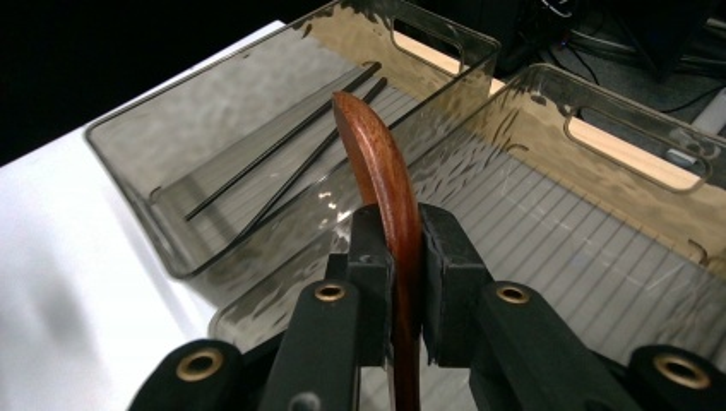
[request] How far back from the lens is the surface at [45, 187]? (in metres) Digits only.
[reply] 0.337
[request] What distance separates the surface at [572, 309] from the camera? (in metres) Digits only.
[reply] 0.226
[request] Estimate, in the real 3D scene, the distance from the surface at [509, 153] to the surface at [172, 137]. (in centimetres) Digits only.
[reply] 27.5
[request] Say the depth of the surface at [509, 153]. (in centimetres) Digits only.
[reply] 30.3
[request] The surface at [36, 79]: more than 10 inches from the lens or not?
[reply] yes
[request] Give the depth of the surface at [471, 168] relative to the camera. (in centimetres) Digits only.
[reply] 28.0
